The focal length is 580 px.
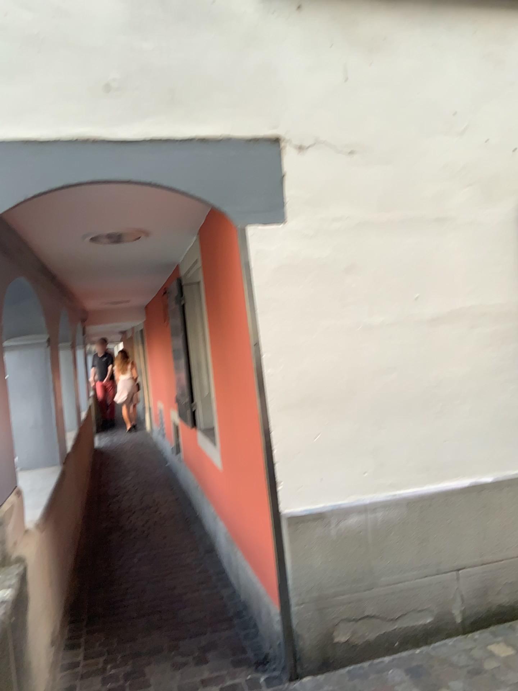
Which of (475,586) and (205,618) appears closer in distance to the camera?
(475,586)

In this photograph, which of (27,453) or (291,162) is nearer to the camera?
(291,162)

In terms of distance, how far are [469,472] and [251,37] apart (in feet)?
7.29

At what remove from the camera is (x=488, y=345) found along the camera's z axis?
2801 millimetres

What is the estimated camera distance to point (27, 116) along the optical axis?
2344 millimetres

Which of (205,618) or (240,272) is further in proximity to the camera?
(205,618)

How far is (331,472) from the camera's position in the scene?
2.57 meters

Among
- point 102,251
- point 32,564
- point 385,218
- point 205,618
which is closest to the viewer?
point 32,564

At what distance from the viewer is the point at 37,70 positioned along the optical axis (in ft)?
7.66

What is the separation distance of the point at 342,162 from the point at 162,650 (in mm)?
2477

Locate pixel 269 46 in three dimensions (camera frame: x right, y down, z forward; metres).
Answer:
(0.04, -1.31, 2.55)

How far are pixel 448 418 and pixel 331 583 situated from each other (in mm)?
926

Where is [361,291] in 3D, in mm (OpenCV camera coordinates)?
(466, -239, 2652)

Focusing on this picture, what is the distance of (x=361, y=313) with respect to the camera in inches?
104

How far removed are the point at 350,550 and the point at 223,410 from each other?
961 mm

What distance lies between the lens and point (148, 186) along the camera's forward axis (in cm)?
253

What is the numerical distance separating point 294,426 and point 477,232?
1.30m

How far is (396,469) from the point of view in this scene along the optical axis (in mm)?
2656

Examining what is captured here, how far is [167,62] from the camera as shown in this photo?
2.45m

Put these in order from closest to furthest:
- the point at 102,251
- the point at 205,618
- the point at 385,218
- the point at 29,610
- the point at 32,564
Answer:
1. the point at 29,610
2. the point at 32,564
3. the point at 385,218
4. the point at 205,618
5. the point at 102,251

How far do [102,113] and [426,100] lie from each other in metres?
1.49

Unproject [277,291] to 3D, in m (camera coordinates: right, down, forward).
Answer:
(0.08, -0.23, 2.56)

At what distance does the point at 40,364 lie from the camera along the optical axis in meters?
4.32
